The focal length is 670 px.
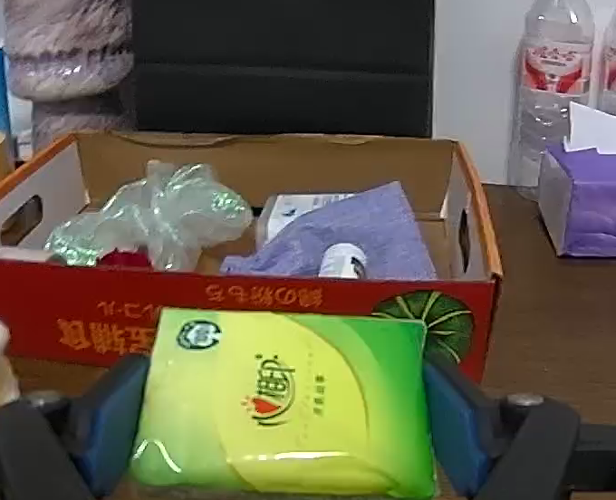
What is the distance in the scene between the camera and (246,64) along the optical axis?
21.29 inches

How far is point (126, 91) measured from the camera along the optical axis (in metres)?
0.649

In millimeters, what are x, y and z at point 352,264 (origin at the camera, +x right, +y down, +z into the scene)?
(28, 9, 420)

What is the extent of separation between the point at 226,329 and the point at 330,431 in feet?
0.108

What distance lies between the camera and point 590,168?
0.486 m

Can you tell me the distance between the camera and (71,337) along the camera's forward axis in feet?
1.229

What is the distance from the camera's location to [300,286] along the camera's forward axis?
1.109 feet

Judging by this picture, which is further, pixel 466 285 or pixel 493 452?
pixel 466 285

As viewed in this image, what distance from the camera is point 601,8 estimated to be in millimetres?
562

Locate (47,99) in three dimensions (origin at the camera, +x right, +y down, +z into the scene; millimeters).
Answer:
(-246, -141, 593)

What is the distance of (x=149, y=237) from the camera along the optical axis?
1.486ft

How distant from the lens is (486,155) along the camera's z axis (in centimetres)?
65.5

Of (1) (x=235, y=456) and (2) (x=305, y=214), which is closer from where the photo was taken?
(1) (x=235, y=456)

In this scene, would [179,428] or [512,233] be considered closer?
[179,428]

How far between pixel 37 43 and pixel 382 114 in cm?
32.3

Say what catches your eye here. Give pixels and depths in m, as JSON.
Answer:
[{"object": "green tissue pack", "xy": [285, 393], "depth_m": 0.132}]

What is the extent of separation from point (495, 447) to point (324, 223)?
0.358 metres
